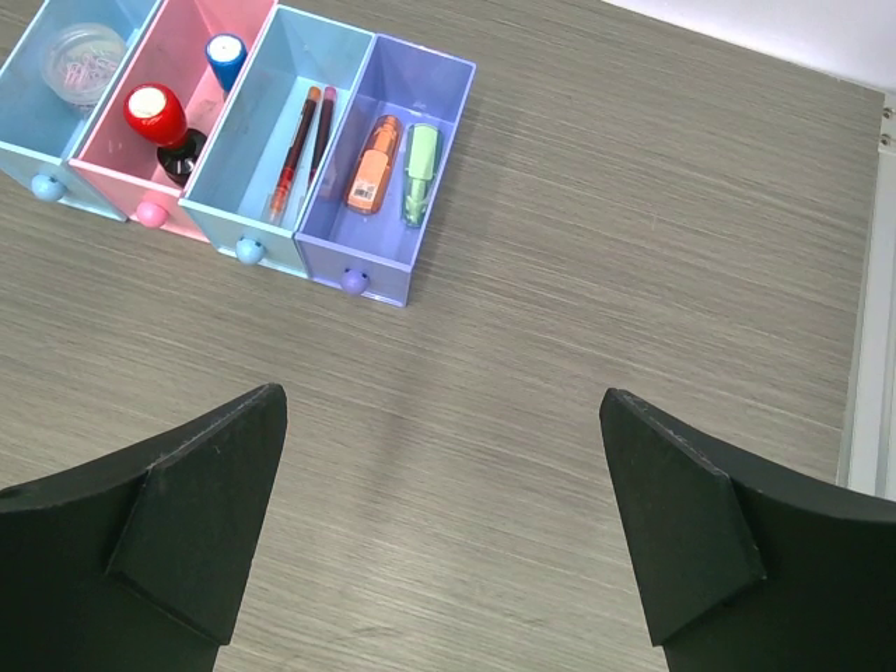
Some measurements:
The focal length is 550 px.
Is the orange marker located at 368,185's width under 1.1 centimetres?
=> Nope
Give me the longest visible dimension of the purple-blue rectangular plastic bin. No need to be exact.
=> ~18 centimetres
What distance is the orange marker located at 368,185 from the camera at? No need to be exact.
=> ~41 centimetres
